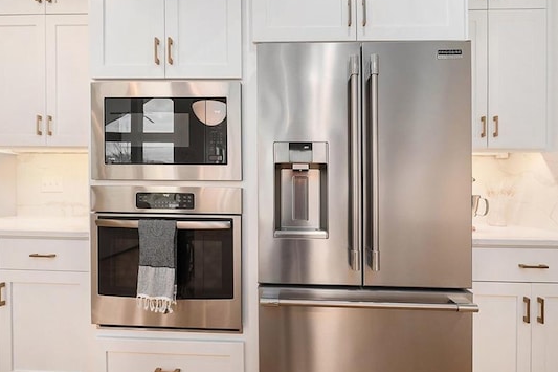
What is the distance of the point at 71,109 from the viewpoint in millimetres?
2224

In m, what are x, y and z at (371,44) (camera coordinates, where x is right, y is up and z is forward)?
(0.37, 0.56, 1.49)

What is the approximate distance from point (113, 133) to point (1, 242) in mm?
892

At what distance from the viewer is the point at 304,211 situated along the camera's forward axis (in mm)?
1583

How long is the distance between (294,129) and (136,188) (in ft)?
2.71

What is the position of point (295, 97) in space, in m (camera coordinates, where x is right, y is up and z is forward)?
(0.07, 0.36, 1.52)

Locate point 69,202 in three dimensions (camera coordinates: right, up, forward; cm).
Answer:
(-142, -11, 254)

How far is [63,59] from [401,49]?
1.91m

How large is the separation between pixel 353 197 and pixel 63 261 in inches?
60.7

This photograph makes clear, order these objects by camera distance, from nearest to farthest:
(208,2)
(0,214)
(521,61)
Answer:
(208,2)
(521,61)
(0,214)

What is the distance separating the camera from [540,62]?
2.09 m

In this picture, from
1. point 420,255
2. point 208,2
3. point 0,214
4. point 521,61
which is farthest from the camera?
point 0,214

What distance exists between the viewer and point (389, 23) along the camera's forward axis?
1.67 meters

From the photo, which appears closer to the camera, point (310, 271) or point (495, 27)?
point (310, 271)

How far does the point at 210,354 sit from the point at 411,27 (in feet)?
5.79

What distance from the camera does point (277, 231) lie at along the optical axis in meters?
1.55

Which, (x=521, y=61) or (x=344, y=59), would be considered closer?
(x=344, y=59)

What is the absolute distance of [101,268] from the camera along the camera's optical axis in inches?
71.1

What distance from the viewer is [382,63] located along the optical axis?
149 centimetres

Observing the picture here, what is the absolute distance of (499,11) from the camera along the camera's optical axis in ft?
6.93

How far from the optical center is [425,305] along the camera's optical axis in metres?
1.42

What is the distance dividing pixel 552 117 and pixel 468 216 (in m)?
1.12

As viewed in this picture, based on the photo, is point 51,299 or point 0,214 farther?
point 0,214
